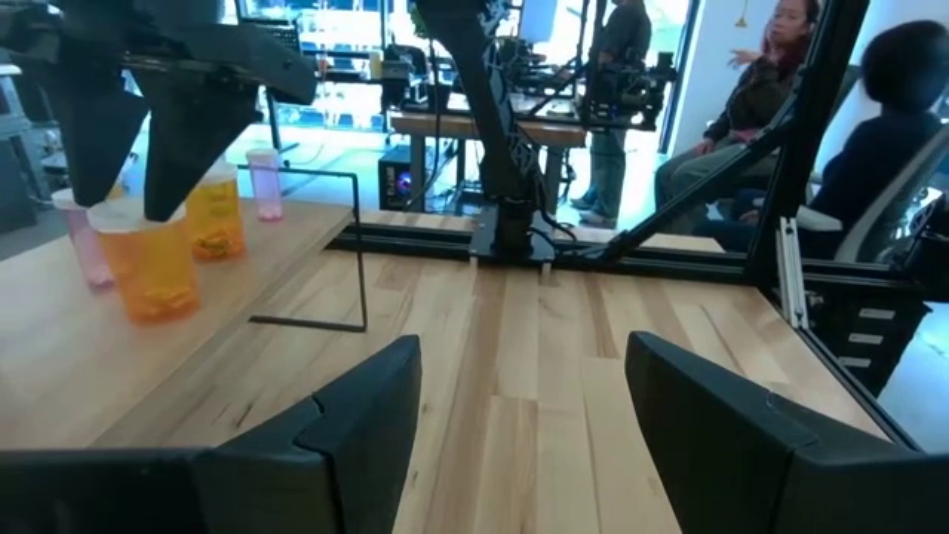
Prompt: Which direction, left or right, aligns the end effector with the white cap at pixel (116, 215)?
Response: left

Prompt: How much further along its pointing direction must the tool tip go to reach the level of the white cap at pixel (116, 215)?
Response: 154 millimeters

